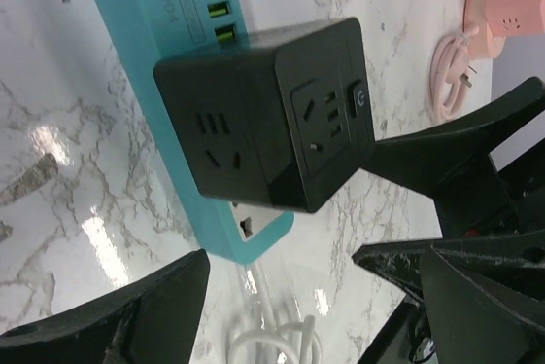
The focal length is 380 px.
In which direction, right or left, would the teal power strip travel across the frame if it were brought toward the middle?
Right.

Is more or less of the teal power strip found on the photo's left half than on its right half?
More.

